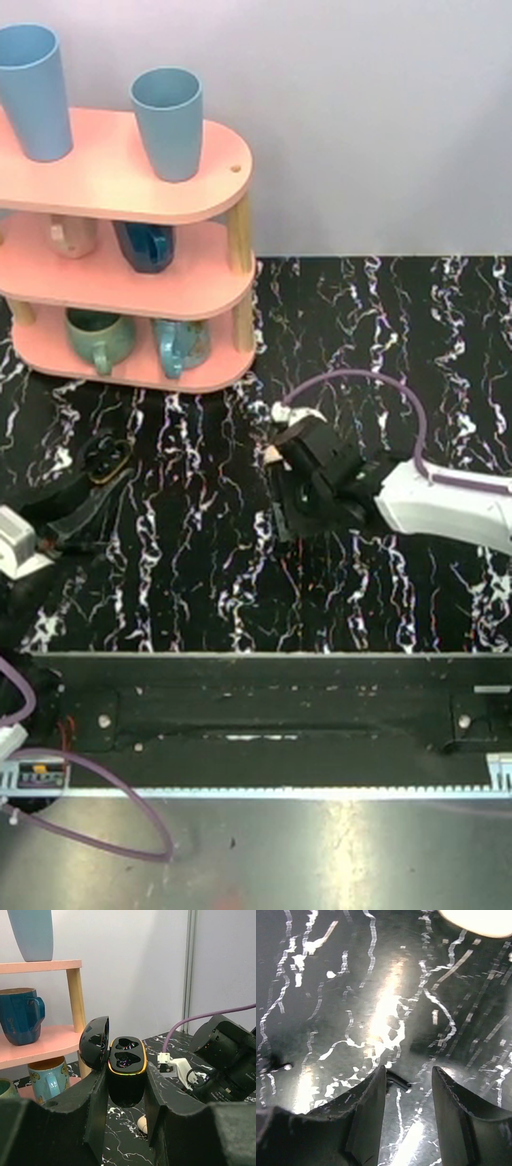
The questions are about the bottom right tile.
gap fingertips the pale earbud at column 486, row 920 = 103 millimetres
